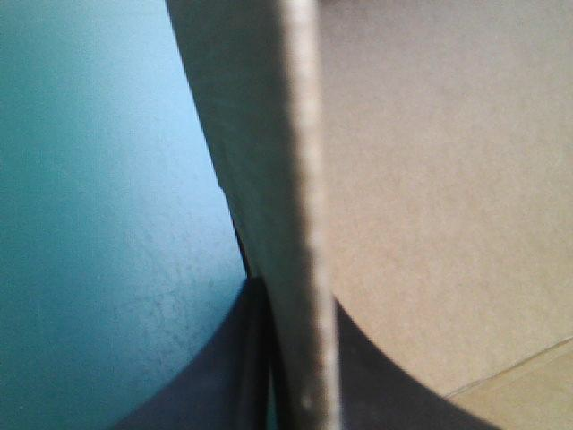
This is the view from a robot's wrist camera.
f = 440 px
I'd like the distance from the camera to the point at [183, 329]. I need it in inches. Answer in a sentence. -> The estimated depth of the point at [183, 329] from the camera is 12 in.
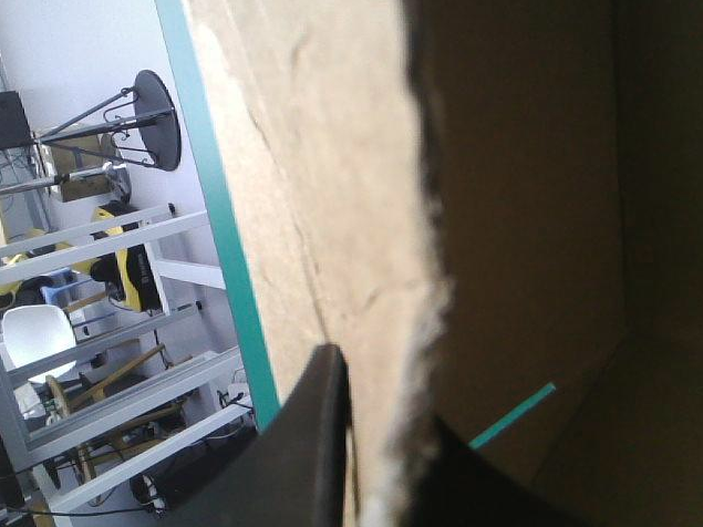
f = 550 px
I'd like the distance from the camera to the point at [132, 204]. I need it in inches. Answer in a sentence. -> The estimated depth of the point at [132, 204] from the camera is 107 in.
